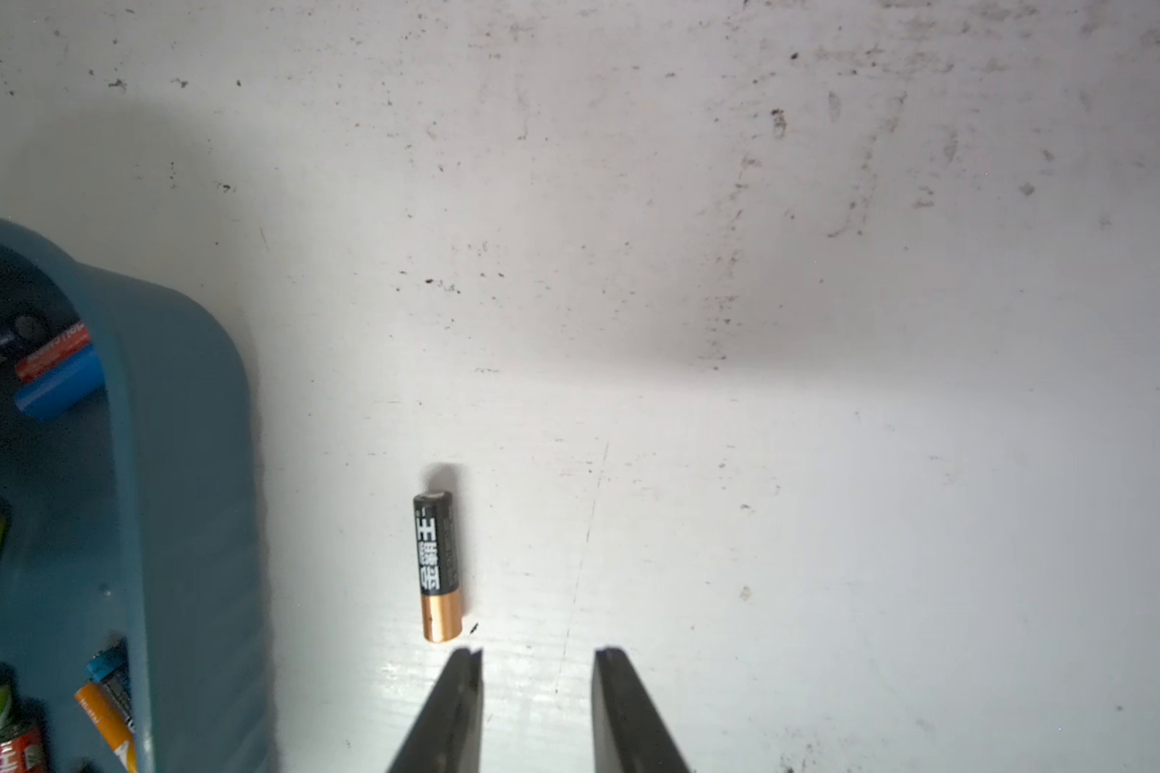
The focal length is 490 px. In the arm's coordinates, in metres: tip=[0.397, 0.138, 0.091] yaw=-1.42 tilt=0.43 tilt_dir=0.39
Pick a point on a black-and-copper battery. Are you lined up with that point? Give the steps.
Black-and-copper battery: pixel (439, 570)
Going straight down, the gripper lands at: (552, 535)
Error right in the picture ≈ -0.038 m
Error up in the picture ≈ -0.009 m
Picture right, in the arm's axes = (cos(yaw), sin(yaw)) = (cos(-1.42), sin(-1.42)) = (0.150, -0.989)
Picture up, in the arm's axes = (-sin(yaw), cos(yaw)) = (0.989, 0.150)
Move = error right · picture right + error up · picture up = -0.038 · (0.150, -0.989) + (-0.009) · (0.989, 0.150) = (-0.015, 0.036) m
New position = tip + move = (0.397, 0.138) + (-0.015, 0.036) = (0.382, 0.174) m
Distance to move = √((-0.015)² + 0.036²) = 0.039 m
Lined up (within 0.02 m)? 0.039 ≥ 0.02, so no
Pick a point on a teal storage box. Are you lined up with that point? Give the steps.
Teal storage box: pixel (122, 485)
Going straight down, the gripper lands at: (552, 535)
Error right in the picture ≈ -0.107 m
Error up in the picture ≈ 0.027 m
Picture right, in the arm's axes = (cos(yaw), sin(yaw)) = (cos(-1.42), sin(-1.42)) = (0.150, -0.989)
Picture up, in the arm's axes = (-sin(yaw), cos(yaw)) = (0.989, 0.150)
Move = error right · picture right + error up · picture up = -0.107 · (0.150, -0.989) + 0.027 · (0.989, 0.150) = (0.011, 0.110) m
New position = tip + move = (0.397, 0.138) + (0.011, 0.110) = (0.408, 0.248) m
Distance to move = √(0.011² + 0.110²) = 0.111 m
Lined up (within 0.02 m)? 0.111 ≥ 0.02, so no
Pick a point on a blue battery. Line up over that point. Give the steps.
Blue battery: pixel (78, 375)
Going straight down, the gripper lands at: (552, 535)
Error right in the picture ≈ -0.173 m
Error up in the picture ≈ 0.052 m
Picture right, in the arm's axes = (cos(yaw), sin(yaw)) = (cos(-1.42), sin(-1.42)) = (0.150, -0.989)
Picture up, in the arm's axes = (-sin(yaw), cos(yaw)) = (0.989, 0.150)
Move = error right · picture right + error up · picture up = -0.173 · (0.150, -0.989) + 0.052 · (0.989, 0.150) = (0.025, 0.179) m
New position = tip + move = (0.397, 0.138) + (0.025, 0.179) = (0.422, 0.317) m
Distance to move = √(0.025² + 0.179²) = 0.181 m
Lined up already (within 0.02 m)? 0.181 ≥ 0.02, so no
